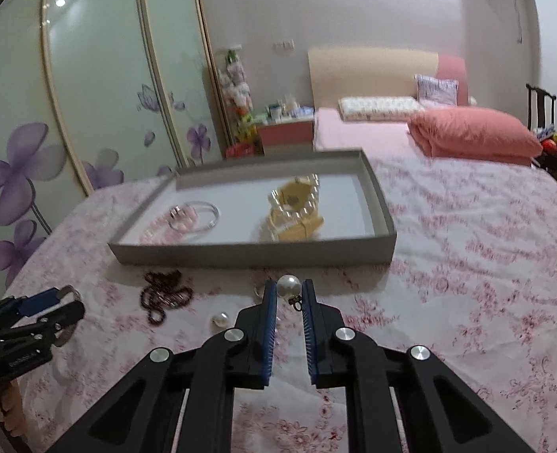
I'd like the distance from the camera to pixel (276, 55).
A: 1768 millimetres
B: 3315 millimetres
A
I'd like to know the distance between pixel (263, 430) and pixel (474, 238).
A: 102 millimetres
B: 267 millimetres
C: 165 millimetres
B
What distance separates pixel (224, 175) from the camera?
A: 709 millimetres
B: 396 millimetres
B
Kindly provide the distance between pixel (276, 55) and pixel (224, 175).
A: 3282 millimetres
B: 1970 millimetres
B
What's the camera's distance to pixel (283, 65)?
A: 1122 millimetres
B: 1819 millimetres
B
Looking at this photo, what's the depth of pixel (263, 430)?
A: 25 millimetres
B: 114 millimetres
C: 54 millimetres
D: 12 millimetres
B
What's nearer the camera in this picture, pixel (474, 238) or pixel (229, 61)?
A: pixel (229, 61)
B: pixel (474, 238)
B
